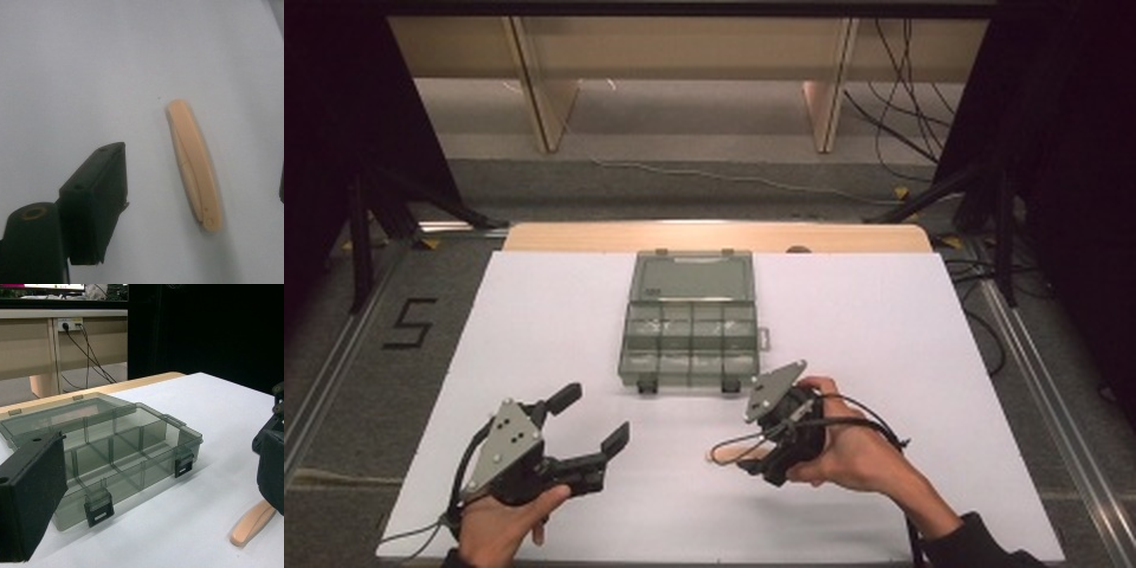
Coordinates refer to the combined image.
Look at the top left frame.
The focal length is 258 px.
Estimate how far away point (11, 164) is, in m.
0.151
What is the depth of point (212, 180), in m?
0.150
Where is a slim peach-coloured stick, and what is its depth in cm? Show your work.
Location: (194, 162)
Edge pixels: (179, 99), (212, 230)
Apparent size = √((212 − 179)² + (230 − 99)²) = 135 px
True size ≈ 8.1 cm
Depth = focal length × true size / apparent size = 258 × 8.1 / 135 = 15.5 cm
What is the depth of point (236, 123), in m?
0.168
